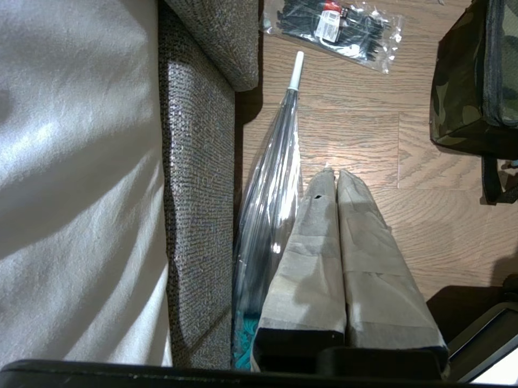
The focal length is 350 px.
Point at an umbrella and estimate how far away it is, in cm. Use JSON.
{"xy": [268, 206], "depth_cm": 54.4}
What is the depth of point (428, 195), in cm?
59.6
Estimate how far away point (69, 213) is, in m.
0.167
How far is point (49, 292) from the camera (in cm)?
15.0
